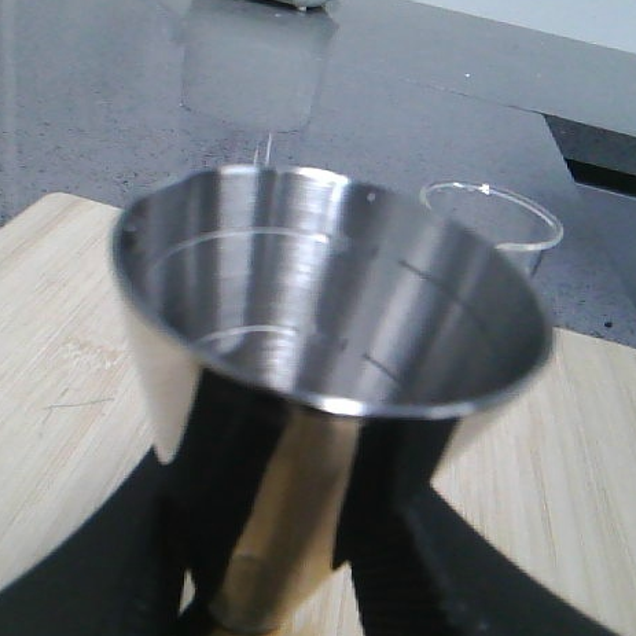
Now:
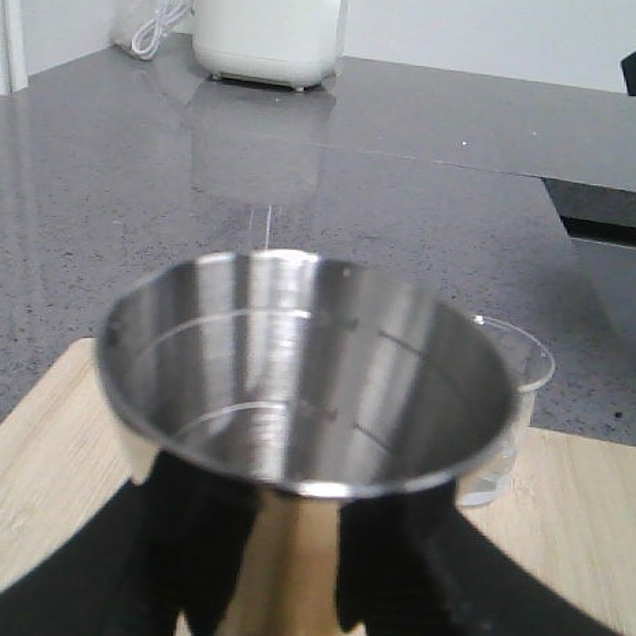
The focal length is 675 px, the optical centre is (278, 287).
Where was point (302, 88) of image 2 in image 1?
[305, 7]
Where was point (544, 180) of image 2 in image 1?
[546, 116]
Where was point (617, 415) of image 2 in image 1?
[607, 325]
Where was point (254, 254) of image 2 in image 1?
moved
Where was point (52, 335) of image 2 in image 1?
[24, 194]
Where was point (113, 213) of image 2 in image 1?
[97, 94]
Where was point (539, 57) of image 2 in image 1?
[548, 6]
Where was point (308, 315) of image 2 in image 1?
moved
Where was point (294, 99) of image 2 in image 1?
[296, 17]
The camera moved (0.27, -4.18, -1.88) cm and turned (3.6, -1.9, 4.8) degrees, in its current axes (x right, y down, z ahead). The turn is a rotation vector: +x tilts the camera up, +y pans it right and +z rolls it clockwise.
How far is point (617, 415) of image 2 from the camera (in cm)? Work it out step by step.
Match in image 1: (607, 325)
Lens distortion: small
Without the rotation = (607, 325) rotated by (-3.6, 1.9, -4.8) degrees = (641, 339)
Disparity in y = 339 - 415 = -76 px
Pixels from centre = 339 - 287 = 52 px
Depth = (focal length · move down - pixels from centre · move ahead) / disparity = (675 · (-4.18) - 52 · (-1.88)) / (-76) = (-2821.5 - (-97.76)) / (-76) = -2723.74 / (-76) = 35.8 cm
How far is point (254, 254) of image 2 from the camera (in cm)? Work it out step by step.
Match in image 1: it moved, so can't triangulate
Estimated depth ≈ 10.3 cm
